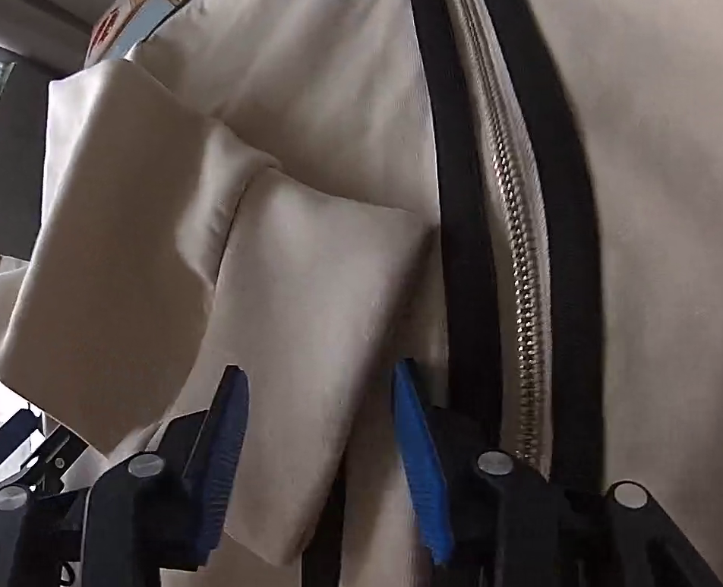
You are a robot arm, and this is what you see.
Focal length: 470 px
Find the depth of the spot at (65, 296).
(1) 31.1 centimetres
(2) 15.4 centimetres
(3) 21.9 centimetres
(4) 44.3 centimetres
2
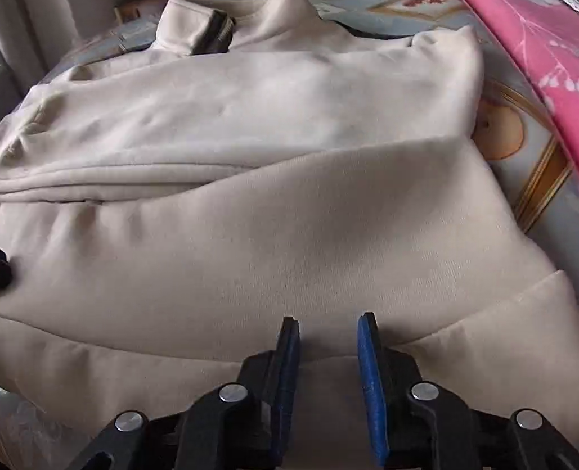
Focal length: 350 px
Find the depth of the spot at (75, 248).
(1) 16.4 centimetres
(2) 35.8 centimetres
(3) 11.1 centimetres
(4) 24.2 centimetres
1
